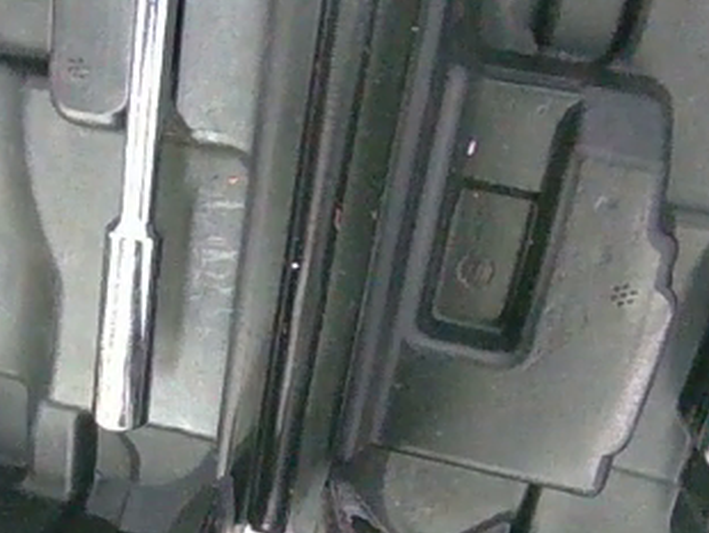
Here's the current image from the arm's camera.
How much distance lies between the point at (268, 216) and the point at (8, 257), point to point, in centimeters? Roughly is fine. Straight line: 5 cm.
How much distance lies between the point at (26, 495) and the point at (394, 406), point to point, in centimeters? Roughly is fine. Straight line: 8 cm.
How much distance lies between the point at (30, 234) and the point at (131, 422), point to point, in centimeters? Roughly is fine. Straight line: 4 cm.
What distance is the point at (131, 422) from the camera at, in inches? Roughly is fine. I'd say 6 in.
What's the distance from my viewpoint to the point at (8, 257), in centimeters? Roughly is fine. That's 15 cm.
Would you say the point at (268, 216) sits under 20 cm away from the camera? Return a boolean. true
